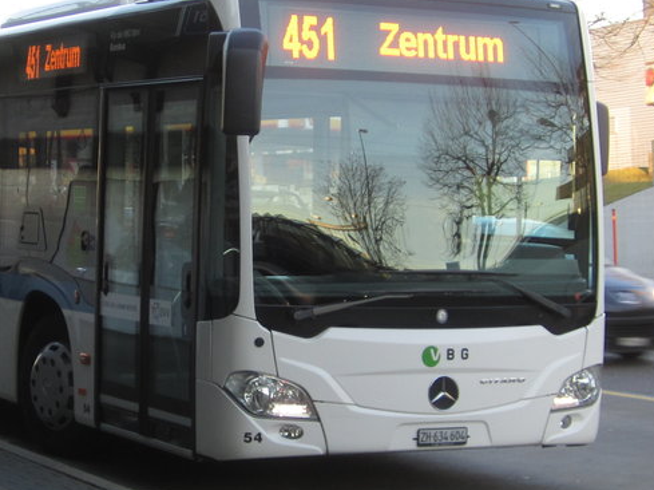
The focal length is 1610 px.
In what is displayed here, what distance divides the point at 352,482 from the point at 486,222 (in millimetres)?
2095

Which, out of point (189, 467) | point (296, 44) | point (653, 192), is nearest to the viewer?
point (296, 44)

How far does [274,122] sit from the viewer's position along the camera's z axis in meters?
9.16

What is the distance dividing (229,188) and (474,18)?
6.39 ft

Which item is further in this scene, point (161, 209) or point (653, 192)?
point (653, 192)

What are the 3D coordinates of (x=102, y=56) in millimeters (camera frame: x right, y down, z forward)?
(-1466, -1226, 10446)

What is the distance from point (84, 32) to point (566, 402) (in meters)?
3.97

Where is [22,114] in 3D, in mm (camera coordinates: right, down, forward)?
(-2210, -946, 11578)

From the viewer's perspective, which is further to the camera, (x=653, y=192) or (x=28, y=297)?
(x=653, y=192)

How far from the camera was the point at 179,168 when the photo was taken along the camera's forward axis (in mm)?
9543

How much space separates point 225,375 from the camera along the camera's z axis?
29.6 feet

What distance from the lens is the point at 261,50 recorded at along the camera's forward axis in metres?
8.66

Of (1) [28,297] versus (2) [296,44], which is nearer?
(2) [296,44]

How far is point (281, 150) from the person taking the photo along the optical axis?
9124 mm

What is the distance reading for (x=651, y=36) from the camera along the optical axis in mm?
67983

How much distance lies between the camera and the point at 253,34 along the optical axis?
8.63 m

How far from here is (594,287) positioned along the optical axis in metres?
9.86

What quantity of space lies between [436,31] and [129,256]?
2342mm

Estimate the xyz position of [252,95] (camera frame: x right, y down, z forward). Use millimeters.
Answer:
(-402, -799, 8622)

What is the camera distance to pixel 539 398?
31.8 feet

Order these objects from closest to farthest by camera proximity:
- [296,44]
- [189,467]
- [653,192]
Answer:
[296,44] < [189,467] < [653,192]

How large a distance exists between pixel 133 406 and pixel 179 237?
117 cm

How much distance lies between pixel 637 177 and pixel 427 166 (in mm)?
45745
